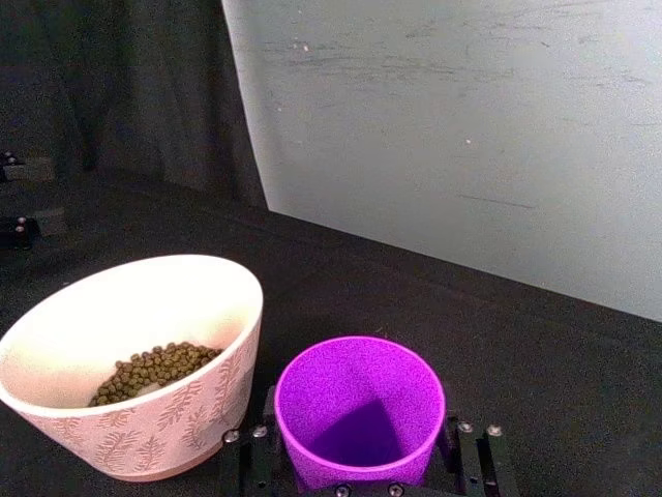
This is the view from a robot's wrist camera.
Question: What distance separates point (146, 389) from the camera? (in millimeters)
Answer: About 254 millimeters.

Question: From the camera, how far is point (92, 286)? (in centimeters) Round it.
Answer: About 26 centimeters.

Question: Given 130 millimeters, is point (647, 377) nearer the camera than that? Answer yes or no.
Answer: No.

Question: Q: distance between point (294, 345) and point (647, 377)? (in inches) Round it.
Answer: About 9 inches.

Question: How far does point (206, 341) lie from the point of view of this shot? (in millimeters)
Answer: About 285 millimeters.

